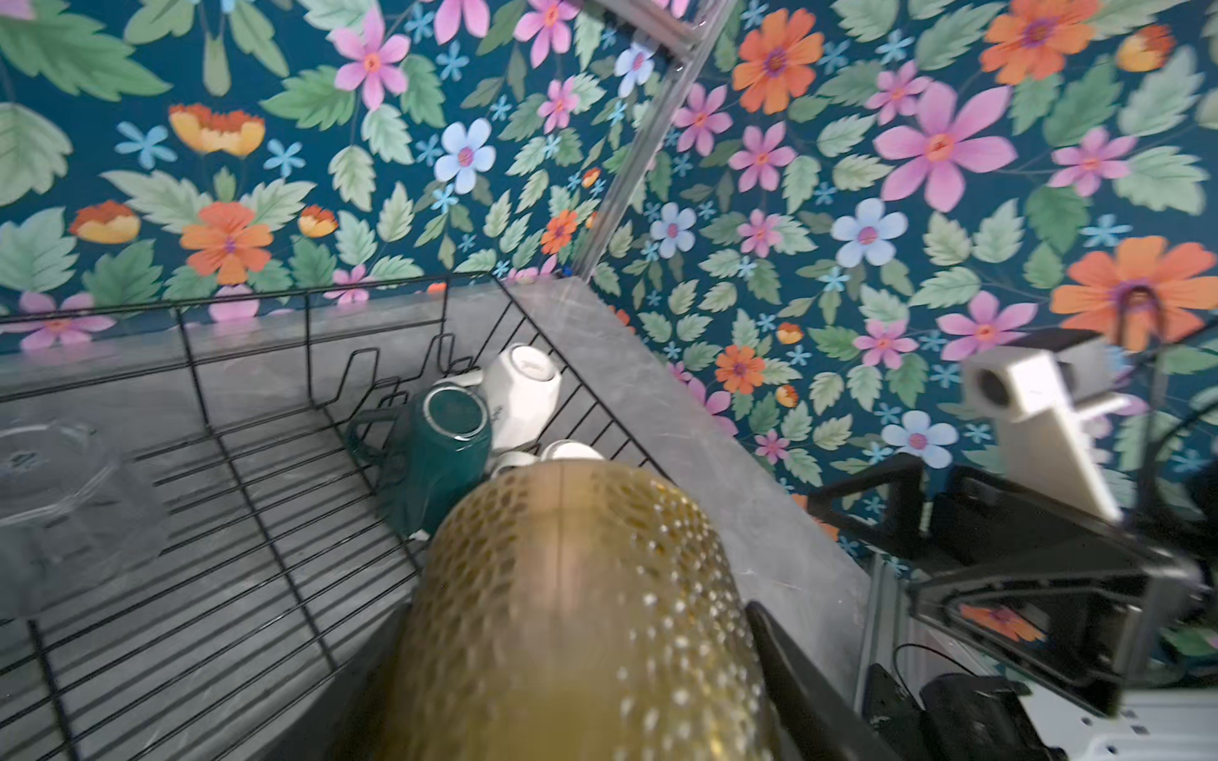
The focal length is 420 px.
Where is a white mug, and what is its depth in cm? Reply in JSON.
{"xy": [522, 378], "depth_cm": 37.7}
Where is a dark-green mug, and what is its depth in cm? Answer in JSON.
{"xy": [433, 453], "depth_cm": 30.2}
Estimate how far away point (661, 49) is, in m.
0.640
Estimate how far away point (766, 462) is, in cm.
79.0
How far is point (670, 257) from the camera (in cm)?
79.6
